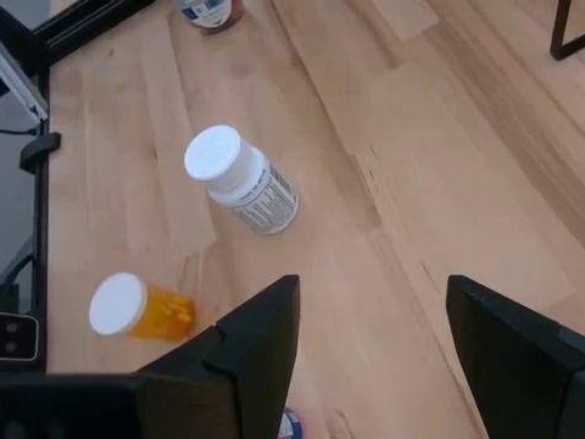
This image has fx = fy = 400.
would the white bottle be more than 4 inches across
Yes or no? No.
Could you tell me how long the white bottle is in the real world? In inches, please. ~4 inches.
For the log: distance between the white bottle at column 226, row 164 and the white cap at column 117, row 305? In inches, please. ~5 inches.
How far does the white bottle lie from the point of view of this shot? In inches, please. ~10 inches.
